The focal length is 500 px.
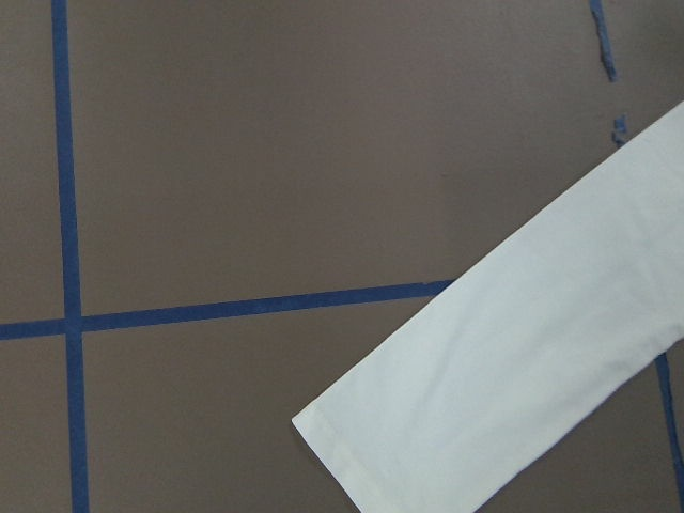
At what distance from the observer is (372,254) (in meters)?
0.346

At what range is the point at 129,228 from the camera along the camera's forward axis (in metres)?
0.331

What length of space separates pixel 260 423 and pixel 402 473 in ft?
0.326

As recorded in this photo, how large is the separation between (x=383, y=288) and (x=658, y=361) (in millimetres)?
208

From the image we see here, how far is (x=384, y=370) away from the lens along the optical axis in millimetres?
336

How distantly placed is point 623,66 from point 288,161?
10.71 inches

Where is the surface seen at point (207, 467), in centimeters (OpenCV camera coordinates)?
(-8.6, 13.3, 31.8)

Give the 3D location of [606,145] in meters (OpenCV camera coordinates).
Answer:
(0.200, -0.086, 0.376)

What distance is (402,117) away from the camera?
361 mm

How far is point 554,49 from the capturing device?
1.249ft

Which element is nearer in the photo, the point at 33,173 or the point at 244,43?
the point at 33,173

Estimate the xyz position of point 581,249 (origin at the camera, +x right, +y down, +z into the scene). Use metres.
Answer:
(0.174, -0.007, 0.361)

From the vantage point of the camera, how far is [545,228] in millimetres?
360

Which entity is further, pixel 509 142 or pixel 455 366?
pixel 509 142

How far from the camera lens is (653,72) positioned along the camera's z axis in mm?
388

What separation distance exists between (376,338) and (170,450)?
151mm

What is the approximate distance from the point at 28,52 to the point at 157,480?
0.299m

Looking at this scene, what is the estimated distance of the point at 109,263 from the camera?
0.327 meters

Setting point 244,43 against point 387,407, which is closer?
point 387,407

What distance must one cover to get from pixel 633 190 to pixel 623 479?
20.8 cm

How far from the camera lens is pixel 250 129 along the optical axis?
0.348 metres
